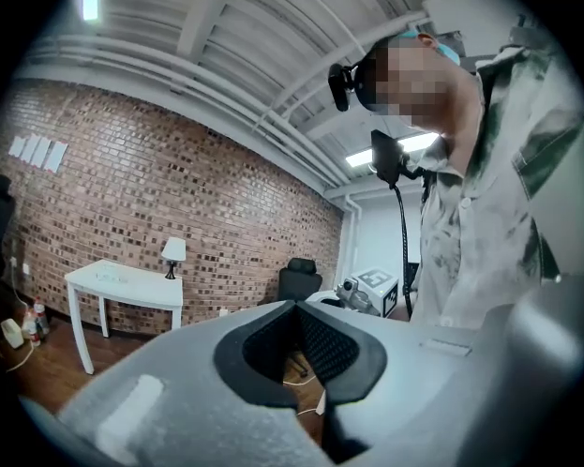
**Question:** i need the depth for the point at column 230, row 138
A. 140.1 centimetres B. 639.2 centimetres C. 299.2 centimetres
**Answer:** A. 140.1 centimetres

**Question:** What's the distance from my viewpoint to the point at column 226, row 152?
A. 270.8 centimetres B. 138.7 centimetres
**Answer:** B. 138.7 centimetres

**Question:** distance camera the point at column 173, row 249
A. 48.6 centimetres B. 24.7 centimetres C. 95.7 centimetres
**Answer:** C. 95.7 centimetres

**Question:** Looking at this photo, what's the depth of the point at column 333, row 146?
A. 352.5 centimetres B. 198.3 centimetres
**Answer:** B. 198.3 centimetres

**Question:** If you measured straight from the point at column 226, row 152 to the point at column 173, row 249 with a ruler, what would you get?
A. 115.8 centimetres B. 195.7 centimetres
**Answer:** A. 115.8 centimetres

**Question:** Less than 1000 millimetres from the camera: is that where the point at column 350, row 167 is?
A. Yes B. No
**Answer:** B. No

